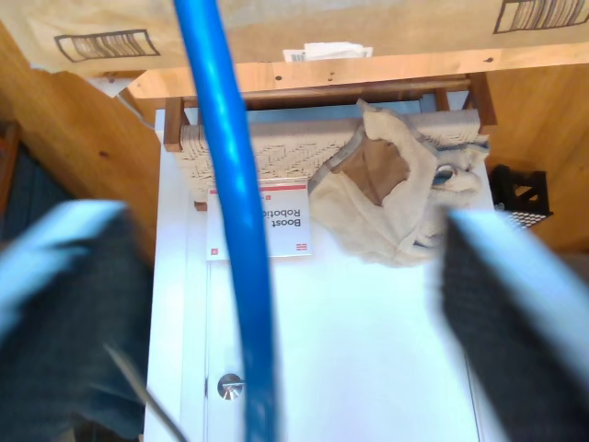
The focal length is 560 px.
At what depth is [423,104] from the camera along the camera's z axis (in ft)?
6.45

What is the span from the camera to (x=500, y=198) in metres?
2.56

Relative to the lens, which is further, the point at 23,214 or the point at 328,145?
the point at 23,214

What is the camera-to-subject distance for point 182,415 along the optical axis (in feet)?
5.03

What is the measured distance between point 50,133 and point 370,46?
2025 mm

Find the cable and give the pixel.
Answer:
(235, 184)

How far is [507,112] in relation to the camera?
2178 millimetres

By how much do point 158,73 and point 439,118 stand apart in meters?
0.98

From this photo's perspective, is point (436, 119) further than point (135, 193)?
No

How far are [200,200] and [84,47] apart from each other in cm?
139.1

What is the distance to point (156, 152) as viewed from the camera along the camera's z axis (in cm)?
235.7

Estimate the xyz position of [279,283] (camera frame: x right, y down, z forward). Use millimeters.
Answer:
(-66, 193, 1682)

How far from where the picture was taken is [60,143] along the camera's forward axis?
2.26 m

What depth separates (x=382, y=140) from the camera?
151.4 centimetres

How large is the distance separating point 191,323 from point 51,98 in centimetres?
98.9

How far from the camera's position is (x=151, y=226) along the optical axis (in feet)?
9.90

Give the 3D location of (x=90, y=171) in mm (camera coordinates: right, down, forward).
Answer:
(-926, -208, 2480)
